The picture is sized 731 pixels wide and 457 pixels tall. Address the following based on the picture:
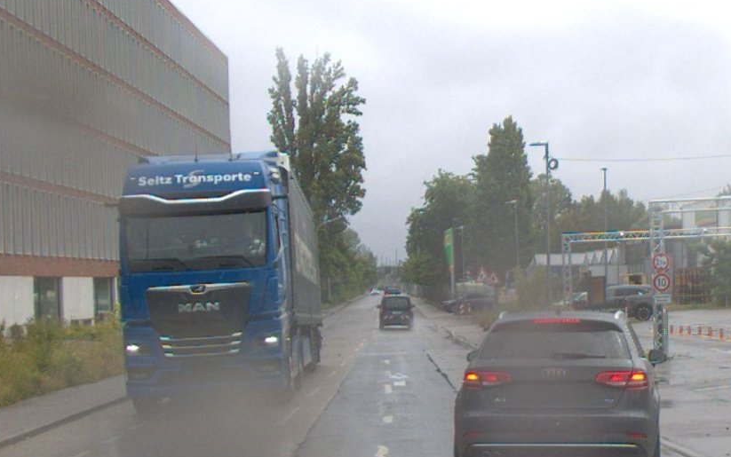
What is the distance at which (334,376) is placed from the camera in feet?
101

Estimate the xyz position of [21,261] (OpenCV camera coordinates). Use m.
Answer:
(-15.29, 1.45, 66.35)

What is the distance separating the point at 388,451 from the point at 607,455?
174 centimetres

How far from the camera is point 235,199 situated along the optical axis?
22.9 m

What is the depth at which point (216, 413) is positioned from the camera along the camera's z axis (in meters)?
21.9

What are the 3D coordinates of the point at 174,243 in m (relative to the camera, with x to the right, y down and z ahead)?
(-3.10, 0.26, 24.05)

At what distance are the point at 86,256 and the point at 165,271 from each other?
55762 millimetres

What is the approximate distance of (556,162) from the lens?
154ft

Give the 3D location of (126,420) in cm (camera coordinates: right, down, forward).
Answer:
(-359, 277, 2206)

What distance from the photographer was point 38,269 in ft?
226

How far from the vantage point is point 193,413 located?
2241 centimetres

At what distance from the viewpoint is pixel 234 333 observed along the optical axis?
22.5 metres

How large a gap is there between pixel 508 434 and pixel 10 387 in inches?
682

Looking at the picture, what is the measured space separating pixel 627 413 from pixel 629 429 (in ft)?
0.47

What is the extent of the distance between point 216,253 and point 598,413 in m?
12.4

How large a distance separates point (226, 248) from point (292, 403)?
2.54 metres

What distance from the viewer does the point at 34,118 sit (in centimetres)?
6916

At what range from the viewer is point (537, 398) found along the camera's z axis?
1133 cm
